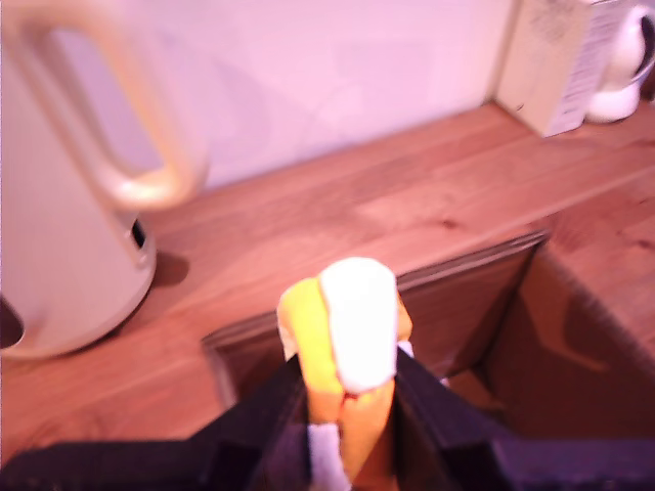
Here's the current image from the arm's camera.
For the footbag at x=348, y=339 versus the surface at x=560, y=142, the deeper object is the surface at x=560, y=142.
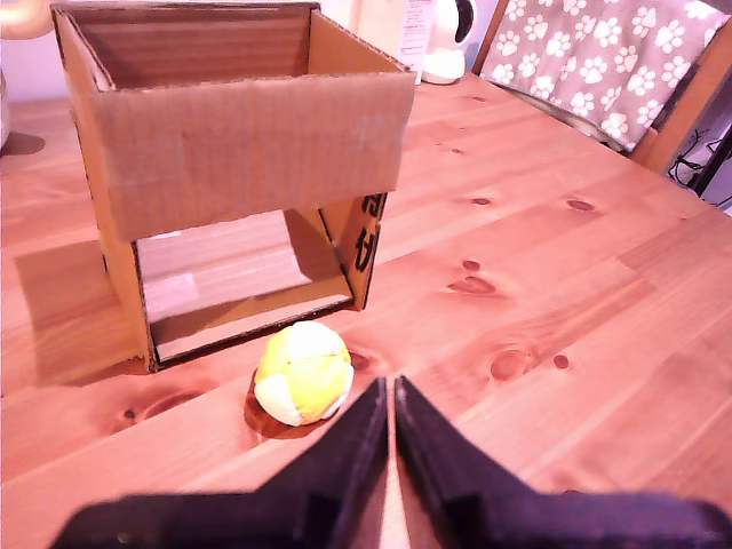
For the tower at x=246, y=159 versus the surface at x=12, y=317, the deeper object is the surface at x=12, y=317.
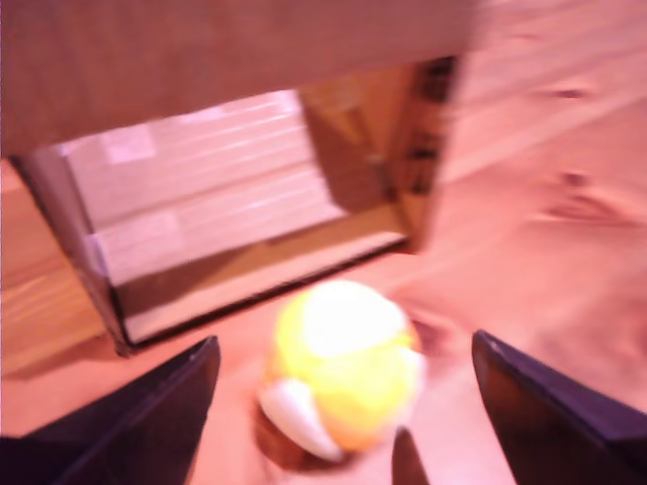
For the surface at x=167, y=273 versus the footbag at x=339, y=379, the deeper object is the surface at x=167, y=273.
